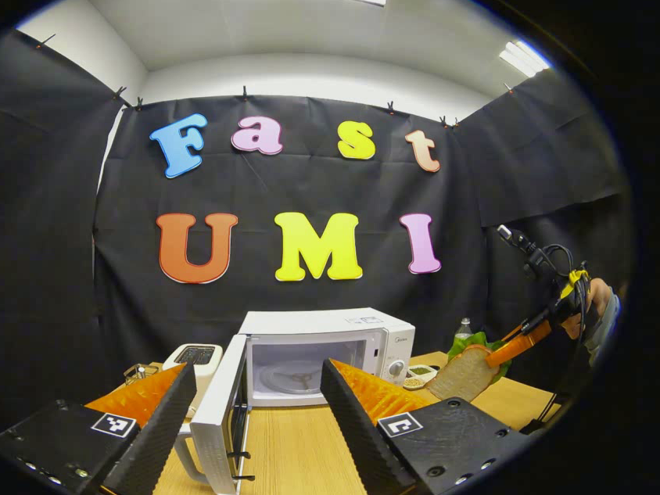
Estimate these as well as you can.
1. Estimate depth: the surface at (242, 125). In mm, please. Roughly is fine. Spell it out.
nine hundred thirty-eight millimetres
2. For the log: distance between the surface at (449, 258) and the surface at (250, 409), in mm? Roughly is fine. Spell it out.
one thousand four millimetres
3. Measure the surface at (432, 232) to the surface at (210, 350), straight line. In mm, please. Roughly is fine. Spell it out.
nine hundred ninety-one millimetres
